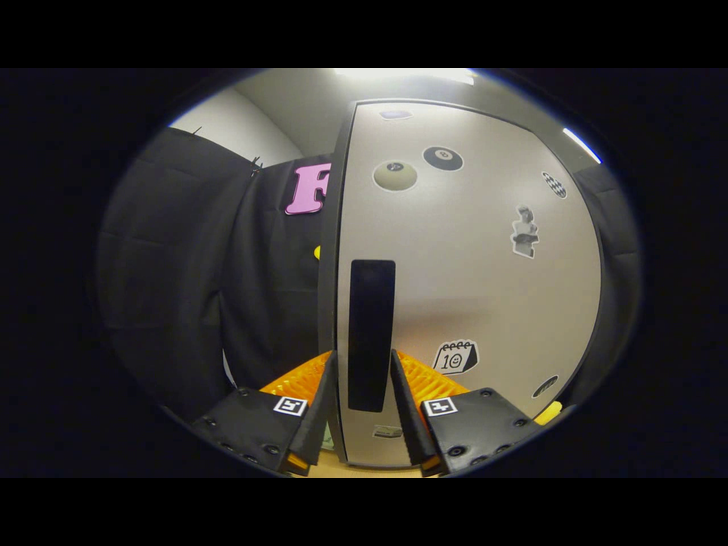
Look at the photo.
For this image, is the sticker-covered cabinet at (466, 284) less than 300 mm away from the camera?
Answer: yep
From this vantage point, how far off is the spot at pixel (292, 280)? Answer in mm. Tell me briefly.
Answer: The depth is 697 mm.
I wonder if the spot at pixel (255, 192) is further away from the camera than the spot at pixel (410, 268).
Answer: yep
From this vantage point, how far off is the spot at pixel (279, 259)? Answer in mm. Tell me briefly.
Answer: About 712 mm.
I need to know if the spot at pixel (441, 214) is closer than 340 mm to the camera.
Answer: yep
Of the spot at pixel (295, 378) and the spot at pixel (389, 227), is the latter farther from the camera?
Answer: yep
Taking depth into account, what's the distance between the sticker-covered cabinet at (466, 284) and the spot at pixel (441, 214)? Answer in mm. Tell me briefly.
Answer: Straight line: 76 mm.
